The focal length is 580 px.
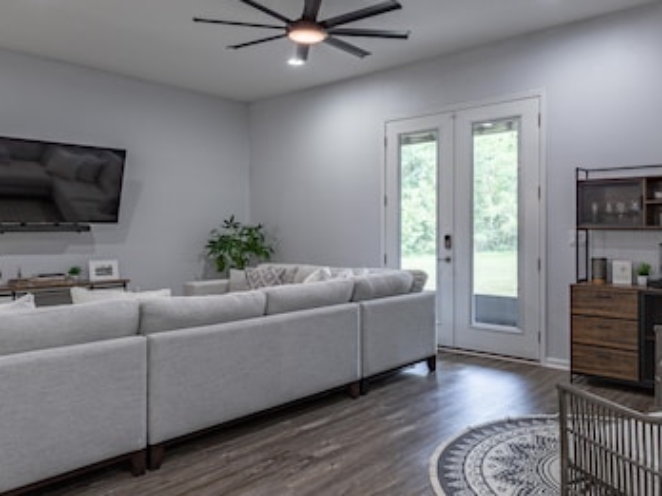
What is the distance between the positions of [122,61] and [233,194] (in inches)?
86.0

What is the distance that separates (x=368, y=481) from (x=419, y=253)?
338cm

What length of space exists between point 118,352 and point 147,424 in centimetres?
42

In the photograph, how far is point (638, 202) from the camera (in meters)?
4.32

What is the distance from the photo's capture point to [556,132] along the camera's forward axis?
481 cm

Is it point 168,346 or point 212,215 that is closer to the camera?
point 168,346

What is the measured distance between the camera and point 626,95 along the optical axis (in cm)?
438

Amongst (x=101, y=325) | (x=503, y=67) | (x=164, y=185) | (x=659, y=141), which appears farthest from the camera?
(x=164, y=185)

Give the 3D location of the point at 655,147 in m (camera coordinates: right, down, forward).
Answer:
(2.53, -0.78, 4.25)

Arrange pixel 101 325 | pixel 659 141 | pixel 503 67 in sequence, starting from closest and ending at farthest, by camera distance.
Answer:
pixel 101 325
pixel 659 141
pixel 503 67

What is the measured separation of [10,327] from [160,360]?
0.70 metres

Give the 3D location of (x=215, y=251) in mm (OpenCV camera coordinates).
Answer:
(-1409, 40, 7442)

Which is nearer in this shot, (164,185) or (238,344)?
(238,344)

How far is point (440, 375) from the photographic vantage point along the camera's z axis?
4.76 metres

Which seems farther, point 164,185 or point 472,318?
point 164,185

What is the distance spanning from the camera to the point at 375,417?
376 centimetres

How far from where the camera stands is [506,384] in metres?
4.38

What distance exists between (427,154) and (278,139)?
7.79 feet

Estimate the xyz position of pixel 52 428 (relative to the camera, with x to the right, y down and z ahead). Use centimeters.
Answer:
(-122, 80, 273)

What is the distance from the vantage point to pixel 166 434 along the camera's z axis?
123 inches

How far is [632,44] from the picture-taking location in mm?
4333

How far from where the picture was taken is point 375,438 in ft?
11.2

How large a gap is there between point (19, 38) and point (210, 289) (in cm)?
286
